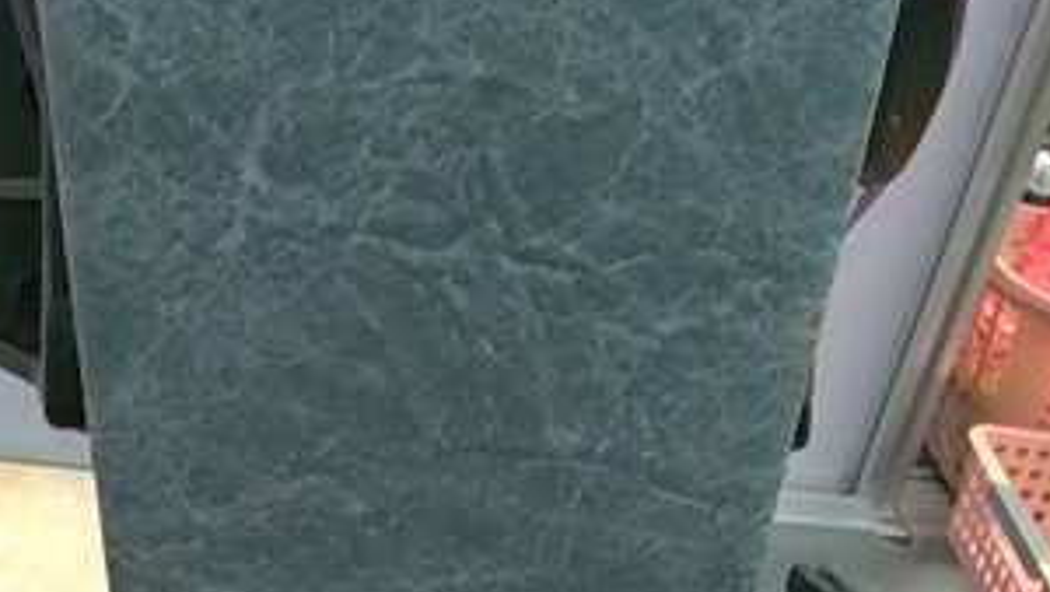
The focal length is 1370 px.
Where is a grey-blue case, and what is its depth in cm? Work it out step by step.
Location: (463, 285)
Edges: (78, 336), (817, 336)
Apparent size = 817 - 78 = 739 px
Real size ≈ 6.5 cm
Depth = focal length · real size / apparent size = 1370 · 6.5 / 739 = 12.1 cm
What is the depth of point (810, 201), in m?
0.113
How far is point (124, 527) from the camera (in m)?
0.132
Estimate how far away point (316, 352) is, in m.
0.120
